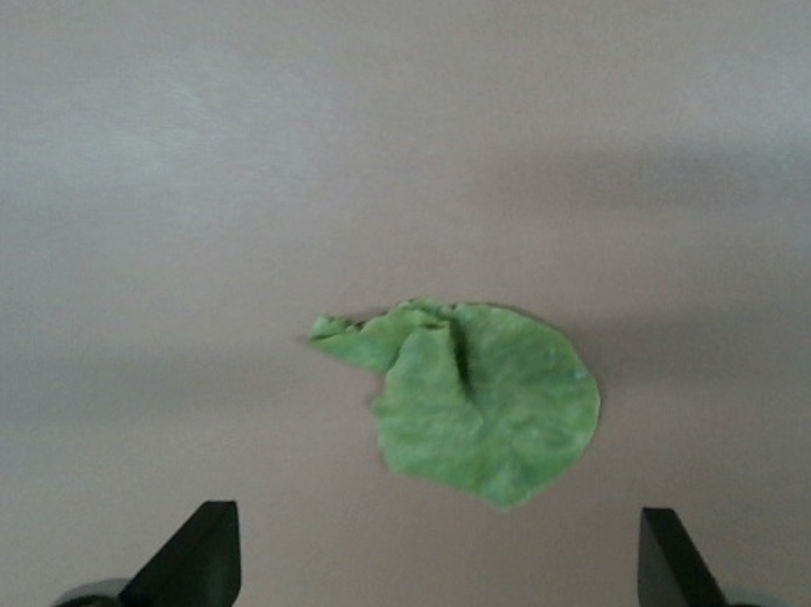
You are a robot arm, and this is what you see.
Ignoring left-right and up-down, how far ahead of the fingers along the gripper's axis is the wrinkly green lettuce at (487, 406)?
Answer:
About 7.2 inches.
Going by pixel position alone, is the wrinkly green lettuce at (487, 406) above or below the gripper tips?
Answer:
Above.
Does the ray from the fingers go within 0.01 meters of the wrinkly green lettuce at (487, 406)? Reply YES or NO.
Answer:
NO.
